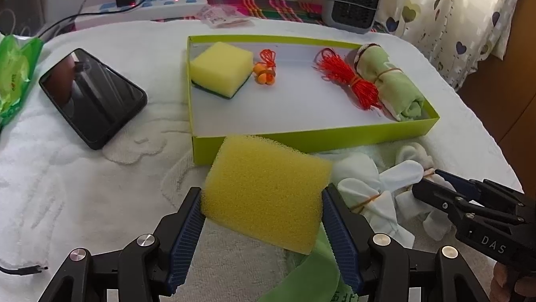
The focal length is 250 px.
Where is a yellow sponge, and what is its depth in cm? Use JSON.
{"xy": [267, 190], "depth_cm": 11.3}
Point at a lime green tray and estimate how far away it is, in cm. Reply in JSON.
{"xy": [314, 133], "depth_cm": 18.9}
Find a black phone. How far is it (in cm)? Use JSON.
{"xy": [92, 97], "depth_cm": 20.3}
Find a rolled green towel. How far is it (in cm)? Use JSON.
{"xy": [392, 83], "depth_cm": 25.9}
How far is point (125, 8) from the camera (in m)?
0.354
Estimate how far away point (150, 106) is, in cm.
22.4
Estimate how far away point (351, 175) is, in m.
0.168
